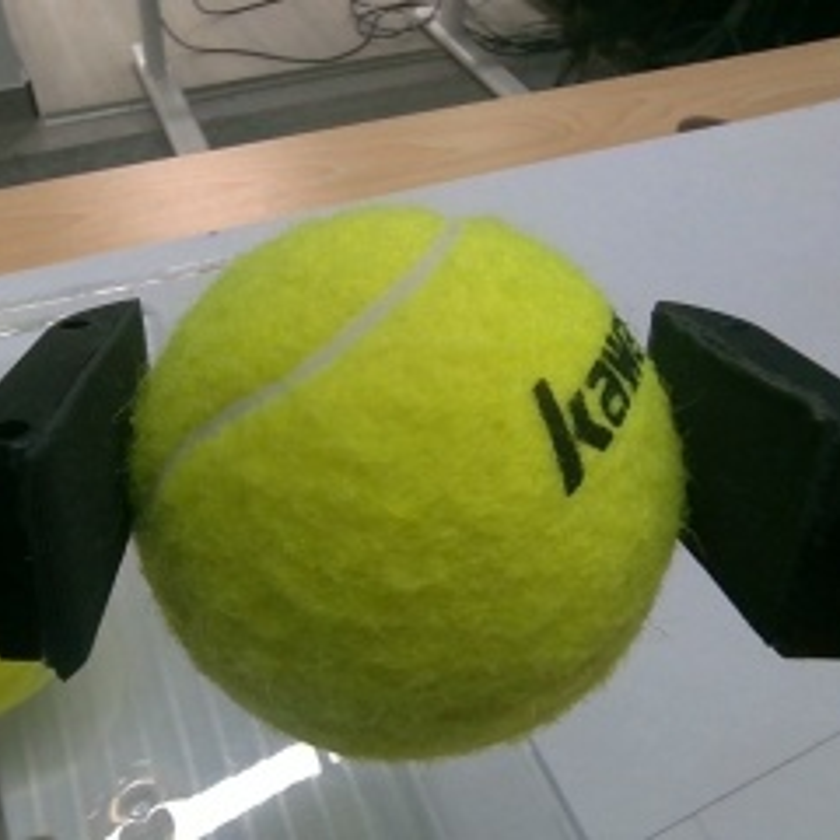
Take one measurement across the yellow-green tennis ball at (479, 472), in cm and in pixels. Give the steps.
True size: about 6.8 cm
Opposite edges: (139, 515), (680, 448)
Apparent size = sqrt((680 - 139)^2 + (515 - 448)^2) = 545 px
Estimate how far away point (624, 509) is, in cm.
8.5
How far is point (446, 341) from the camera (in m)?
0.080
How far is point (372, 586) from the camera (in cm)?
7.9
